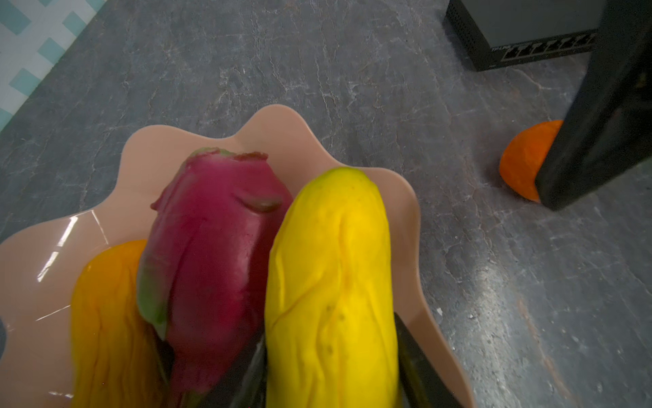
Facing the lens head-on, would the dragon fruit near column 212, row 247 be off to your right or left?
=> right
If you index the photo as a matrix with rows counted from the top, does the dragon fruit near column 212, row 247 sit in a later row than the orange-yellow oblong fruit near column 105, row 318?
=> no
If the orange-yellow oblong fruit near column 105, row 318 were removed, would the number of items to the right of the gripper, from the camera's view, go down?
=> no
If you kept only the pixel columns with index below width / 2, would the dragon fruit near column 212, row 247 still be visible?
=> yes
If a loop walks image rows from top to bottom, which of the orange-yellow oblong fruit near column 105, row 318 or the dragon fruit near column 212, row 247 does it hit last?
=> the orange-yellow oblong fruit
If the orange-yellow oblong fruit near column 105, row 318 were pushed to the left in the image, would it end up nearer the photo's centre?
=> no
